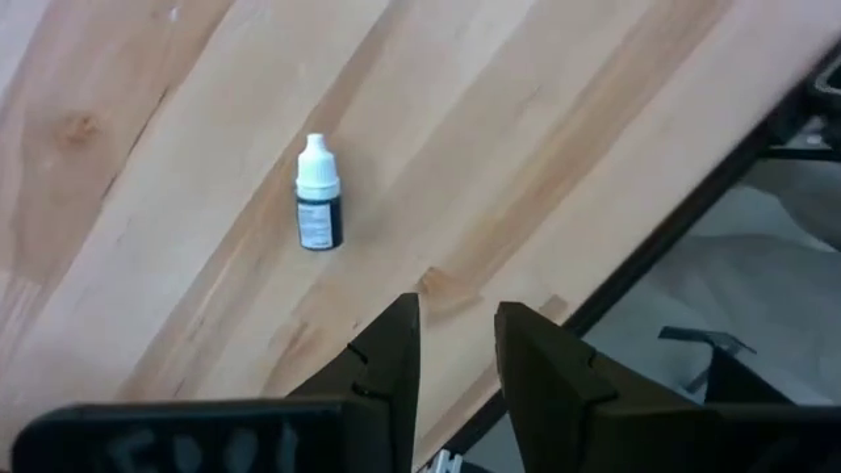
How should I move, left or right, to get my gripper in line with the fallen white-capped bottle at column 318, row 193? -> left
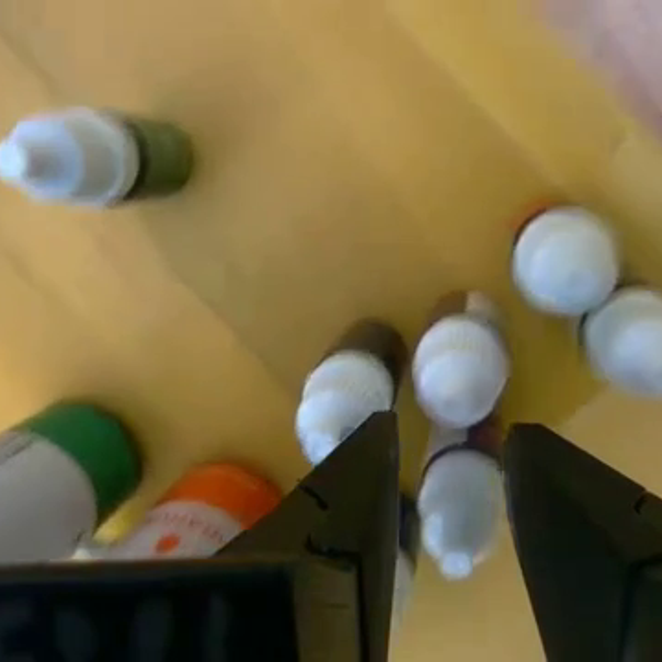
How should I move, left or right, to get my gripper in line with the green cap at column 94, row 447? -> left
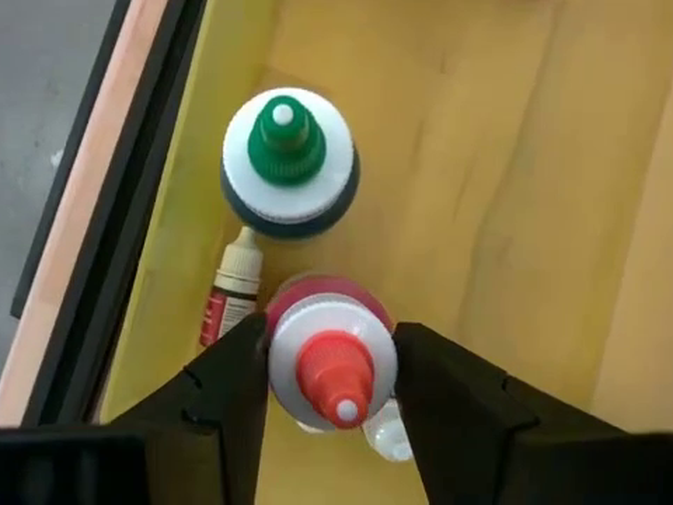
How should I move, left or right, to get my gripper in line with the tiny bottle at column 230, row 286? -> left
